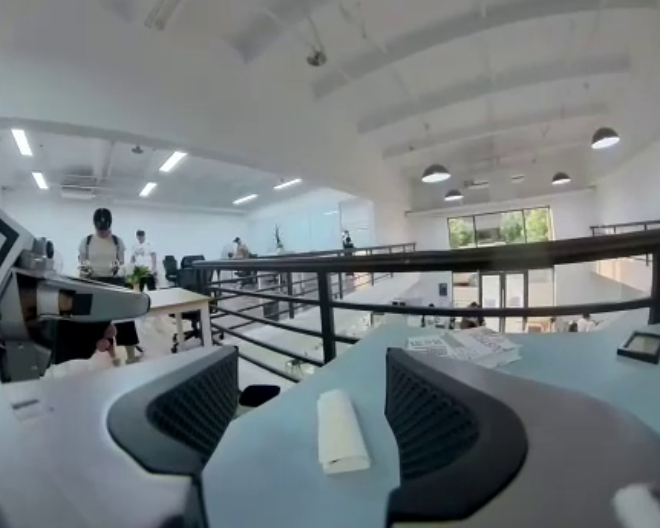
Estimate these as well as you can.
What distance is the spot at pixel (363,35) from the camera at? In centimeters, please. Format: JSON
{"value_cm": 201.8}
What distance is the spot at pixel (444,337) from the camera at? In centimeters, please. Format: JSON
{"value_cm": 59.3}
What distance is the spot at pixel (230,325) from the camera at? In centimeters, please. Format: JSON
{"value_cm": 272.3}
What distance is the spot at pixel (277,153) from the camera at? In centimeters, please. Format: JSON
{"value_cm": 285.7}
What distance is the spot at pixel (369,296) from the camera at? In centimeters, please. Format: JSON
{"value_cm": 476.3}
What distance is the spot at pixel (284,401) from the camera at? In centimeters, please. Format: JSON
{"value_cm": 42.8}
